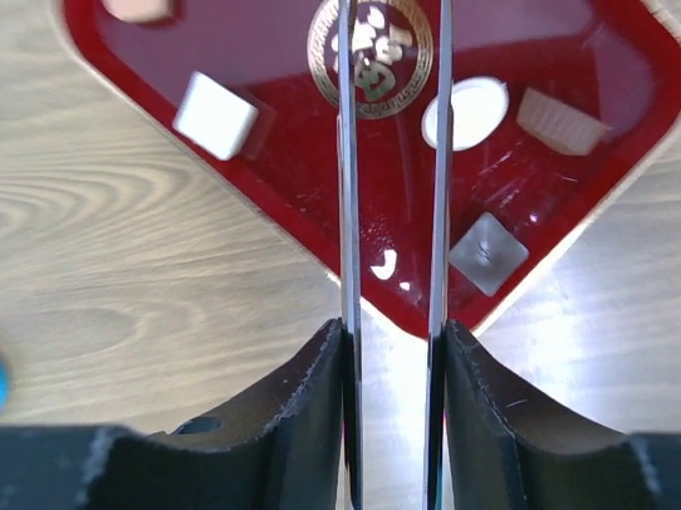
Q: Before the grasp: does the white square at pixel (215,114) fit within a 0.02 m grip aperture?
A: no
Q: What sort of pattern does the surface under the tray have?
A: Wood grain
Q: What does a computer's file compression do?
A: It makes files take up less storage space.
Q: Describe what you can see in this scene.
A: A dark red tray with a round emblem sits on a light, shiny tabletop, with several small blocks and a pale oval piece on it. Two thin metal strips run down the middle of the view to the black gripper fingers at the bottom. A bit of something blue shows at the left edge.
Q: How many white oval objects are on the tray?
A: One
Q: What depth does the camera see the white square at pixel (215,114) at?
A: 0.223 m
